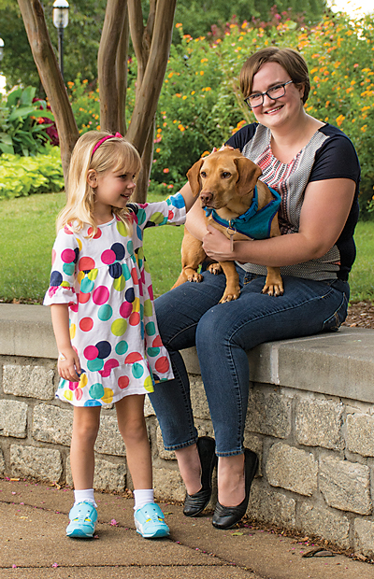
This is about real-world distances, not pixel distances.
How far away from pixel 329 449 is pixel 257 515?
0.50m

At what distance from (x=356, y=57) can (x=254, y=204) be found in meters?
7.14

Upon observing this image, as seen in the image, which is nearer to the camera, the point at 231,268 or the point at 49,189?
the point at 231,268

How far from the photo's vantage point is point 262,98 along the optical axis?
2.61m

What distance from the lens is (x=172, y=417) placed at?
2.56 metres

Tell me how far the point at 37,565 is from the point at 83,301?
948mm

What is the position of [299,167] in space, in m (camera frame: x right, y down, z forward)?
(0.46, -0.50, 2.56)

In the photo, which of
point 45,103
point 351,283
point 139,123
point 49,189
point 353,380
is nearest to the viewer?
point 353,380

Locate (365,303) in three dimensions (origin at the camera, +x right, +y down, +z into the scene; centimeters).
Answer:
(129, 10, 452)

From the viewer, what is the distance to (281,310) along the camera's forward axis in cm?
247

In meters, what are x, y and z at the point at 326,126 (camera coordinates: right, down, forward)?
(0.59, -0.69, 2.64)

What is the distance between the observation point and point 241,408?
2367mm

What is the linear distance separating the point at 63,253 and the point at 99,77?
1.70 metres

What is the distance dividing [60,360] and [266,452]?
93 cm

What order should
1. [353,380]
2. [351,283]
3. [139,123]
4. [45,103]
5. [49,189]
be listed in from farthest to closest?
[45,103], [49,189], [351,283], [139,123], [353,380]

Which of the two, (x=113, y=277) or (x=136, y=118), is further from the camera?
(x=136, y=118)

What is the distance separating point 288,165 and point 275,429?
109cm

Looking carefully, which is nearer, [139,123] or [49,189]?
[139,123]

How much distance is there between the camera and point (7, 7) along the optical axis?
17.2m

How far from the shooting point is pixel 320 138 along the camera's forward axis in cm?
257

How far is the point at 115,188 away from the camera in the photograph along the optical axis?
2414mm

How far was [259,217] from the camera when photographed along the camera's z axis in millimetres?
2553

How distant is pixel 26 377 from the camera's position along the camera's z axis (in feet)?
10.1
